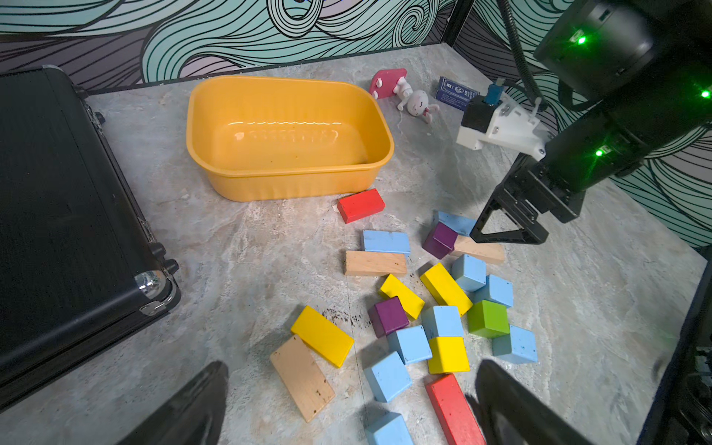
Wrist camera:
Please say if the yellow tub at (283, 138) is on the left or right of the tool. left
The black case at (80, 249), left of the hand or right of it? left
In the left-right direction, how far is the blue brick at (386, 376) from the fingers? Report lengths in centimeters. Number only. Count right as positive. +3
